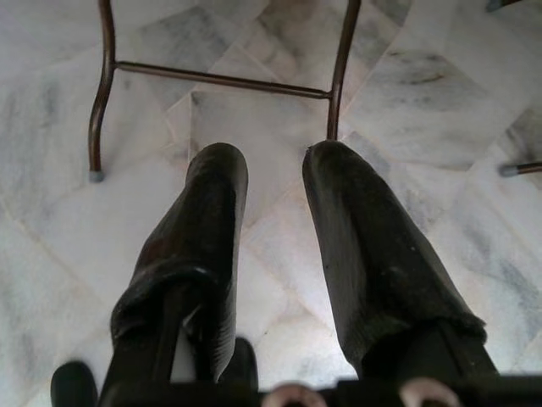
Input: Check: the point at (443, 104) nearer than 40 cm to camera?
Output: no
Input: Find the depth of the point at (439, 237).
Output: 71.4 cm
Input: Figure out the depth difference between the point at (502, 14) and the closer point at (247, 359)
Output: 29.4 cm
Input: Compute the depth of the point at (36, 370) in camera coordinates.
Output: 60.2 cm
